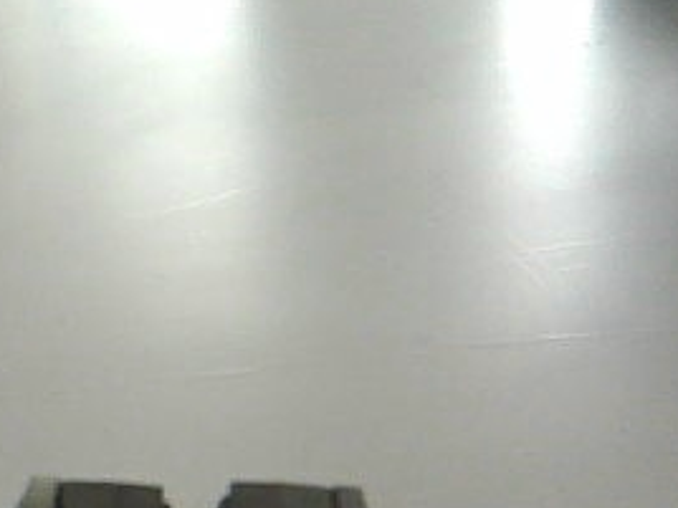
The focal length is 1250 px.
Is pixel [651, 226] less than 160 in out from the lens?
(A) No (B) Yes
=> B
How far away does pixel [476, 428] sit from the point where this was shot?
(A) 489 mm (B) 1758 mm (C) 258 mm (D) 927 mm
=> B
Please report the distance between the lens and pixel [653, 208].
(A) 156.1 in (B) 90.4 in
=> B
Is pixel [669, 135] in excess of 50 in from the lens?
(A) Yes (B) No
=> A
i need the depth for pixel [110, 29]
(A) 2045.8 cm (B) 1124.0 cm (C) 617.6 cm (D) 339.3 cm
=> D
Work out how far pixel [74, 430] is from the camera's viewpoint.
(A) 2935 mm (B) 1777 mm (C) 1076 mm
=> B
